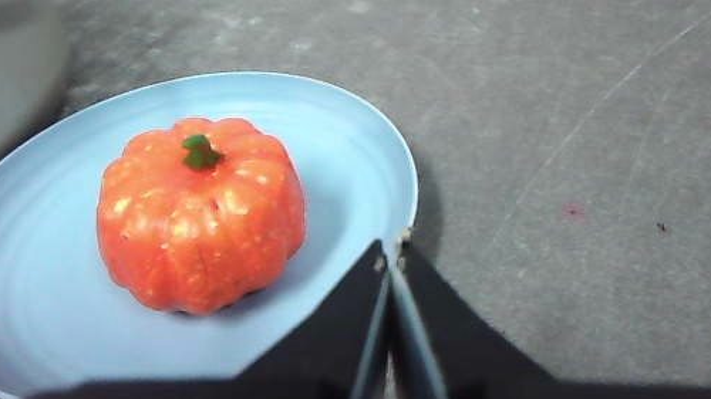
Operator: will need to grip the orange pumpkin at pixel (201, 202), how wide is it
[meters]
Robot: 0.075
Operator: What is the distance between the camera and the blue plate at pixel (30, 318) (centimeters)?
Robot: 25.5
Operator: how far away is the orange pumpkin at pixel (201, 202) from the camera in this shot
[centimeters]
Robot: 22.9
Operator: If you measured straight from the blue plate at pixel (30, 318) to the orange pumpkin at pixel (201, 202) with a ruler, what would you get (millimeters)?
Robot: 93
